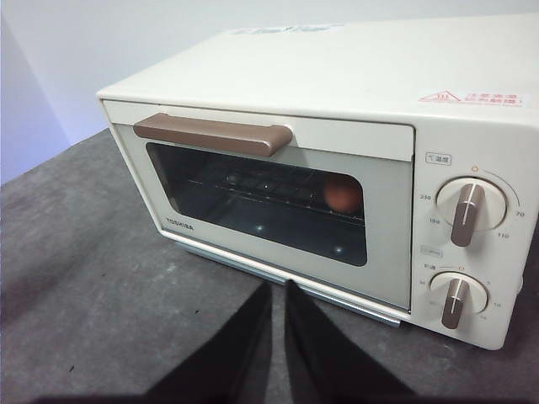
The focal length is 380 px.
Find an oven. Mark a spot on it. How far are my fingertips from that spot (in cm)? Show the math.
Where the fingertips would meet: at (279, 291), depth ≈ 12.3 cm
Oven: at (338, 76), depth ≈ 27.5 cm
Forward = object depth - fingertip depth = 27.5 - 12.3 = 15.2 cm
Right of the fingertips ≈ 4.4 cm
Down from the fingertips ≈ -12.0 cm
Straight-line distance = √(forward² + right² + down²) = √(15.2² + 4.4² + (-12.0)²) = 19.9 cm
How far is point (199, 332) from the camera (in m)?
0.365
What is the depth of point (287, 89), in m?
0.271
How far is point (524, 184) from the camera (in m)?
0.194
